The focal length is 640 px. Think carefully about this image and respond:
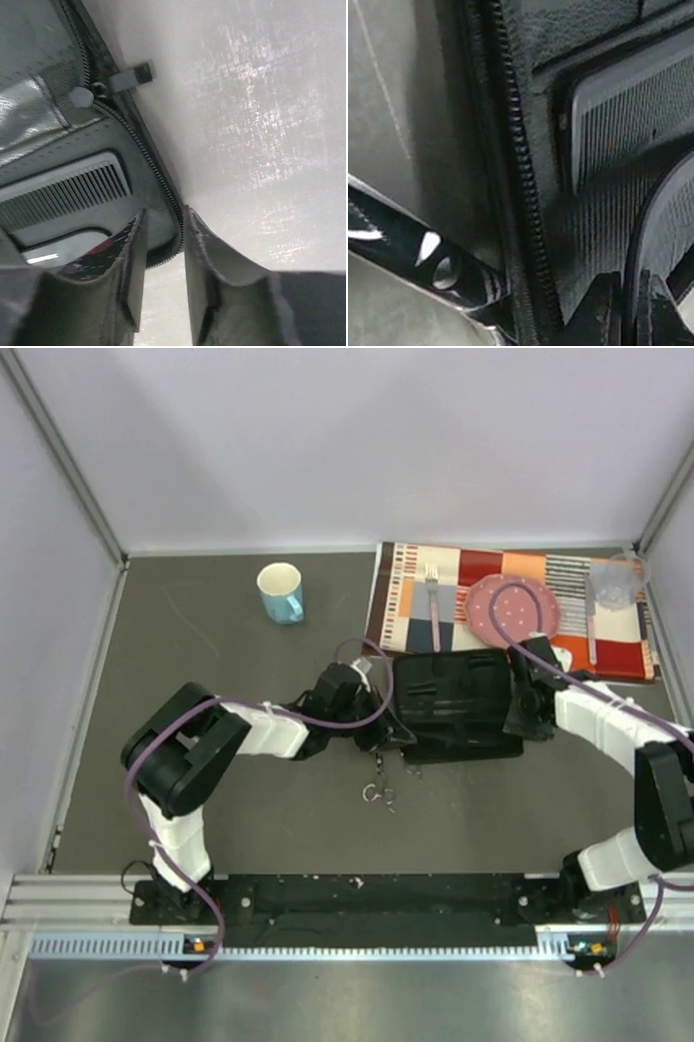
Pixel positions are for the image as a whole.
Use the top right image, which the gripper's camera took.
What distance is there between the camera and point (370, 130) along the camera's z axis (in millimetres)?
114

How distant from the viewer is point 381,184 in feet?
0.390

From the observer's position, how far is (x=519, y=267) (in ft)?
0.434

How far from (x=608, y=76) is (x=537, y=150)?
0.024m

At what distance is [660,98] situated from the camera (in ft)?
0.503

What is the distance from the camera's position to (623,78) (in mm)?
137

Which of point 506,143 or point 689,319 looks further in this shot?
point 689,319

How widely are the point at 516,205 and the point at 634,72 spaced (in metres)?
0.041

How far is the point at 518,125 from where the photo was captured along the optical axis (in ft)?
0.382

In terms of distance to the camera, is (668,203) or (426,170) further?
(668,203)

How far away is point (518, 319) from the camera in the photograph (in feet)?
0.466

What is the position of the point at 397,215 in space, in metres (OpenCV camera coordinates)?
(-0.021, 0.008, 0.117)

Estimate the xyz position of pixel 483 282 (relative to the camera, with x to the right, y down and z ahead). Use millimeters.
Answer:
(-8, 23, 137)

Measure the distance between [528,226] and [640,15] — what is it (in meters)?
0.055

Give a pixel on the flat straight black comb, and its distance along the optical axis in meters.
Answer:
(650, 111), 0.152 meters

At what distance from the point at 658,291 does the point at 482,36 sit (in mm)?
61

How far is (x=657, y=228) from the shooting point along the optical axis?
6.48 inches

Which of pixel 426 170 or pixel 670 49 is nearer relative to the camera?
pixel 426 170
